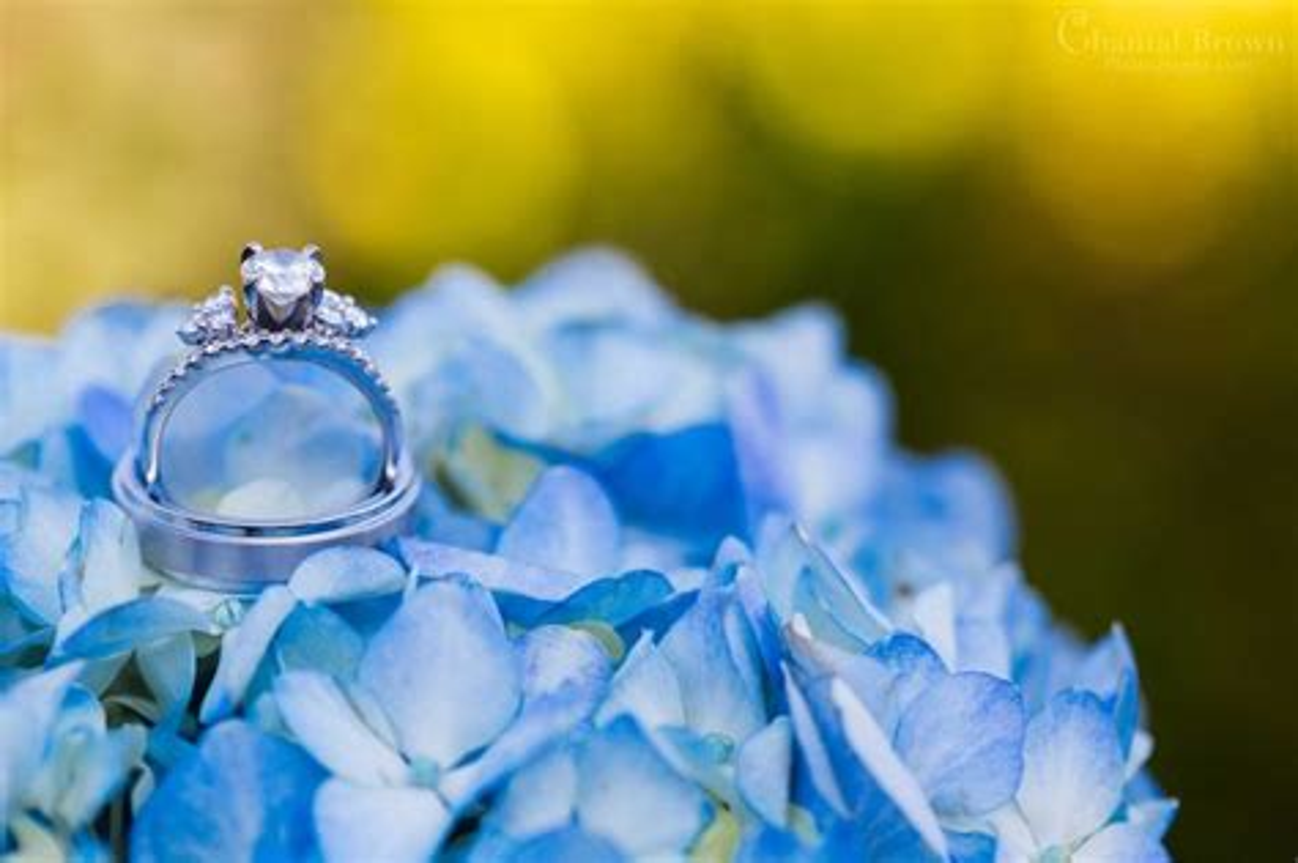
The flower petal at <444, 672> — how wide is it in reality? 13 millimeters
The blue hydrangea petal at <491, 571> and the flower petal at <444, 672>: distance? 11 millimeters
